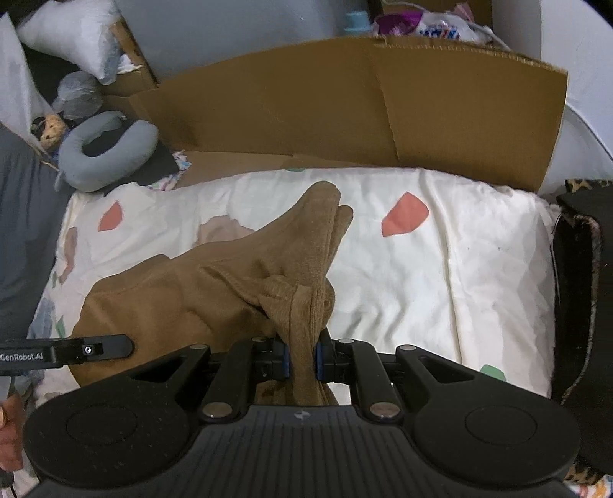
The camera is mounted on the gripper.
The distance from the camera to the opened cardboard box seen at (345, 107) is 38.4 cm.
Out of the grey neck pillow seen at (111, 153) and the spot at pixel (522, 216), closest to the camera is the spot at pixel (522, 216).
The range from the camera to the bed cover seen at (440, 268) is 30.3 cm.
Comparing the spot at pixel (218, 26) and the spot at pixel (274, 304), the smaller distance from the camera belongs to the spot at pixel (274, 304).
The z-distance from the camera to the spot at pixel (390, 201) is 38.0 cm.
The estimated depth of the spot at pixel (441, 213) from the camera is 33.3 cm.
The distance from the camera to the spot at pixel (256, 49) comes out to 40.1 cm.
The estimated depth of the spot at pixel (458, 349) from the camera is 24.4 cm.
